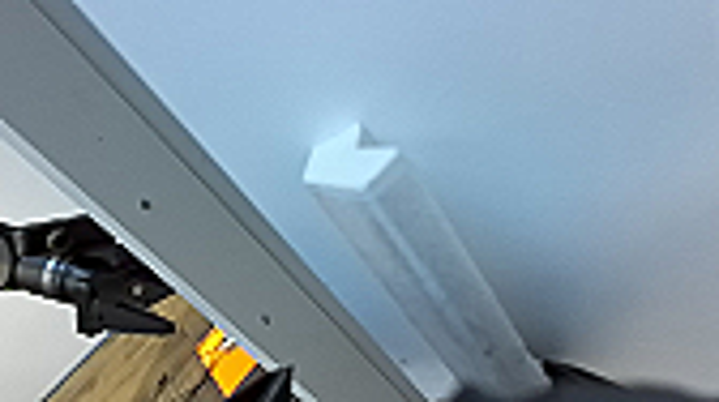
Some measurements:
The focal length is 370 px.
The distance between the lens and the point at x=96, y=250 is 35 cm.
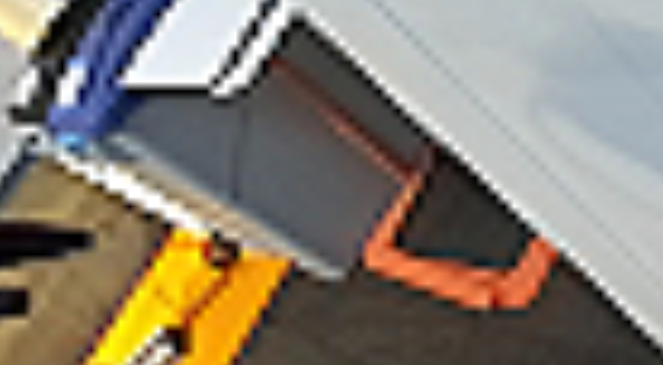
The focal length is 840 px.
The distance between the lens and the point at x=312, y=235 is 162 cm.
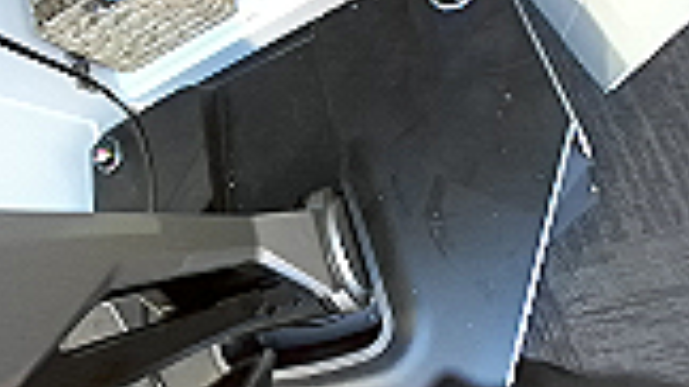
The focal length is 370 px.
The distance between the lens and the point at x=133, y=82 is 81 cm.
